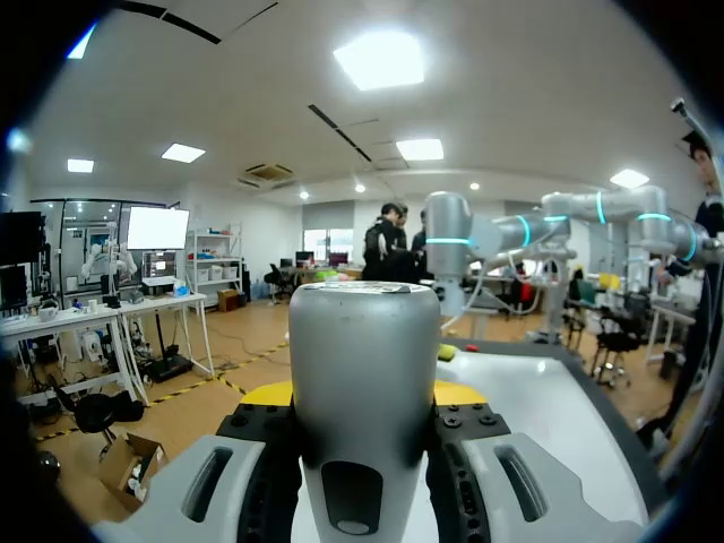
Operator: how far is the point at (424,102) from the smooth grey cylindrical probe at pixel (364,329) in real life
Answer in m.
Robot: The 3D distance between the smooth grey cylindrical probe at pixel (364,329) and the point at (424,102) comes to 2.638 meters.
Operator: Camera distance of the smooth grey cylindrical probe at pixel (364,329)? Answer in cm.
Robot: The camera sees the smooth grey cylindrical probe at pixel (364,329) at a depth of 6.5 centimeters.
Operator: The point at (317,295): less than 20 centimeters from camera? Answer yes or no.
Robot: Yes.
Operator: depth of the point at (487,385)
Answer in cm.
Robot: The point at (487,385) appears at a camera distance of 48.9 centimeters.
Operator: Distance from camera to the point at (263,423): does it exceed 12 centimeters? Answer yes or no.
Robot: No.
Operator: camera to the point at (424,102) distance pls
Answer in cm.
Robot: The point at (424,102) has a depth from the camera of 189.3 centimeters.
